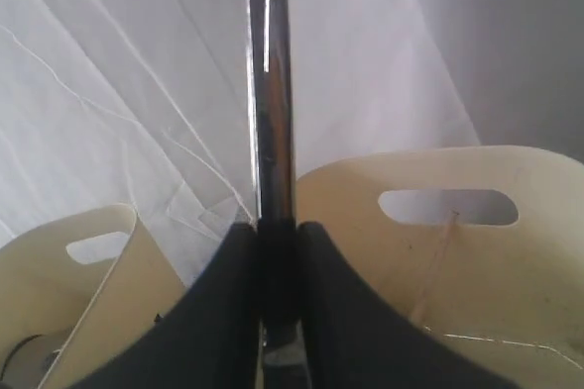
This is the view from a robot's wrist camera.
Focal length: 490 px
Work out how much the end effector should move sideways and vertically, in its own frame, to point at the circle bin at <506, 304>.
0.140m to the right; 0.122m down

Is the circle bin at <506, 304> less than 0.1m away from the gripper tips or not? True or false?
false

